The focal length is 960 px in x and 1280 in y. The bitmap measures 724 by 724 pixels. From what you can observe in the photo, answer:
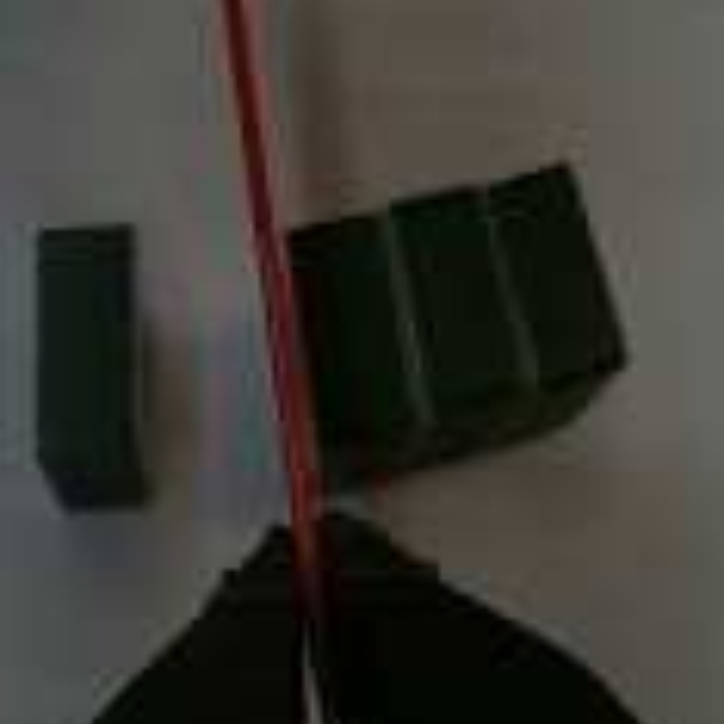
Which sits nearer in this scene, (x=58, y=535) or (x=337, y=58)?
(x=58, y=535)

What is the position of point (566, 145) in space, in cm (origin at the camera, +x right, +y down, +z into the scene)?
(5.1, -4.1, 24.6)

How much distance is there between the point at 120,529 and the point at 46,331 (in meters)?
0.042

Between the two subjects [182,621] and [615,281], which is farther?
[615,281]

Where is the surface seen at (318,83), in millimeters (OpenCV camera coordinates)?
(-11, -53, 244)

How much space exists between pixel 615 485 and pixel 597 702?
145 mm

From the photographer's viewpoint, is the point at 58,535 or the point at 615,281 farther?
the point at 615,281

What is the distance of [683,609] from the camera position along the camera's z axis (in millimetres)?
219

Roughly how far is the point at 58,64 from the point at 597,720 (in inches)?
7.86

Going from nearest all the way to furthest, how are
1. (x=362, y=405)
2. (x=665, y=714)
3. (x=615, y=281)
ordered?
(x=362, y=405)
(x=665, y=714)
(x=615, y=281)

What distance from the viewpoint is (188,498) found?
0.213 m

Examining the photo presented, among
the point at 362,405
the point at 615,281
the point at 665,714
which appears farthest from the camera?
the point at 615,281

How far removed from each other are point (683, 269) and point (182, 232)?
0.123 meters

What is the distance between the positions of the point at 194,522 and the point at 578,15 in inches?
5.57

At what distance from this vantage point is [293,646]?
0.320ft

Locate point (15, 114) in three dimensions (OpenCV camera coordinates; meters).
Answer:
(-0.086, -0.046, 0.233)

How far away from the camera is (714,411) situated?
23.2 centimetres

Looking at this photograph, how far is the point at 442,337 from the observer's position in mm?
191

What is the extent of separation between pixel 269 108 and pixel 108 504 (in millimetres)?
85

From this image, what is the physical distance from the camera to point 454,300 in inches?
7.61

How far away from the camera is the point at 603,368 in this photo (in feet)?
0.636

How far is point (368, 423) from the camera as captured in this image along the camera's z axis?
18.6 cm

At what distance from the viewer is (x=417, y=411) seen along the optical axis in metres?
0.187
